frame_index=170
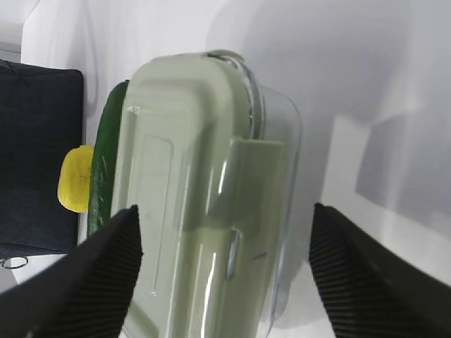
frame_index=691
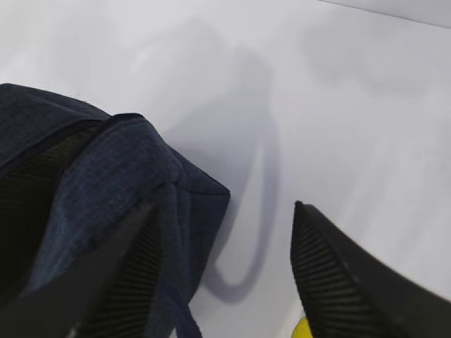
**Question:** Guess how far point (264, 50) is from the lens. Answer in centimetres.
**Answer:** Roughly 37.0 centimeters.

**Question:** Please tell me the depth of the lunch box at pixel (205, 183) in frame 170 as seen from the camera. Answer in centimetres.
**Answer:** Roughly 13.2 centimeters.

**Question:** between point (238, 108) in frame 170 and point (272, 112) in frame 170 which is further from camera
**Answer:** Point (272, 112) in frame 170.

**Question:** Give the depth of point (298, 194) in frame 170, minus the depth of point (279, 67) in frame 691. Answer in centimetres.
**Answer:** -18.0 centimeters.

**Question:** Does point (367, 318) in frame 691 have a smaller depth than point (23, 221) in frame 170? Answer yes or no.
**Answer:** Yes.

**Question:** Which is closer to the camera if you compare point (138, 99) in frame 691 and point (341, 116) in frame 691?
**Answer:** Point (341, 116) in frame 691.

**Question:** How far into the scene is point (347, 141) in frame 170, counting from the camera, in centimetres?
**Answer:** Roughly 15.6 centimeters.

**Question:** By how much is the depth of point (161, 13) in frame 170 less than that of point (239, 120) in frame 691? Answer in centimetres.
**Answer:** 6.7 centimeters.

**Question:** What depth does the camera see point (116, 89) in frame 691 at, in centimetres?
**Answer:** Roughly 42.4 centimeters.

